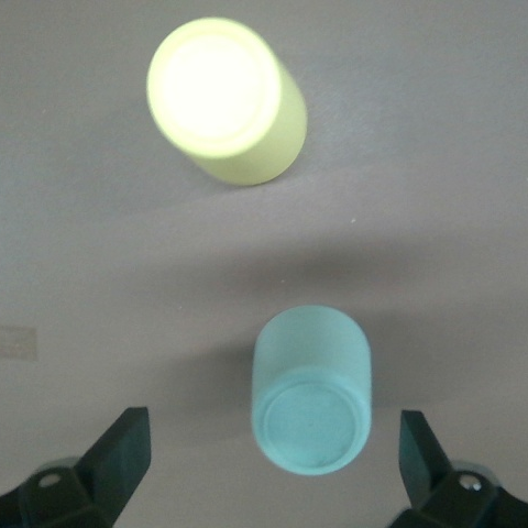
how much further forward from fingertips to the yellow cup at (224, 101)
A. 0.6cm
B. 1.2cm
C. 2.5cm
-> C
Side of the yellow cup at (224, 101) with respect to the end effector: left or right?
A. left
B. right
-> A
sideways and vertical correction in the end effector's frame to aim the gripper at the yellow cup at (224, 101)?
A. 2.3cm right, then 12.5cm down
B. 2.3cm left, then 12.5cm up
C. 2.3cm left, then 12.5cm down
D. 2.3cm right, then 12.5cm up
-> B
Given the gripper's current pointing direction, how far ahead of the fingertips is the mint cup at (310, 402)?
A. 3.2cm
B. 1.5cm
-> A
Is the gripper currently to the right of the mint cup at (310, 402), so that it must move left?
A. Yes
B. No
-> B
